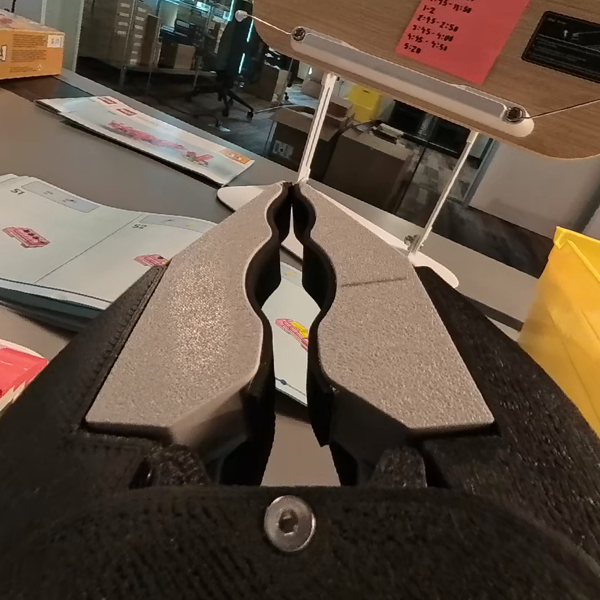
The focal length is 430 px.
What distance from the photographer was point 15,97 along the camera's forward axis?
0.453m

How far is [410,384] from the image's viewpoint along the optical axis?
74 millimetres

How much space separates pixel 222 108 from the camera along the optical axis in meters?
3.783

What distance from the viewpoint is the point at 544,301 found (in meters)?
0.336

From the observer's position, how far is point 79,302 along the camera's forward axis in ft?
0.702

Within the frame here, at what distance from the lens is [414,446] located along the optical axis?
68 mm

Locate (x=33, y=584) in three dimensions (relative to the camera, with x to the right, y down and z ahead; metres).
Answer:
(-0.028, 0.029, 0.051)

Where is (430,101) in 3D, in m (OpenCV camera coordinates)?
(0.104, -0.158, 0.321)

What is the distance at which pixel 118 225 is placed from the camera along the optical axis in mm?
299

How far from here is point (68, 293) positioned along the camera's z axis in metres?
0.220

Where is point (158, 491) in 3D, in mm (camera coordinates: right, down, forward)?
(-18, 23, 58)

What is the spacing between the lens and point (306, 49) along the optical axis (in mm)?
344
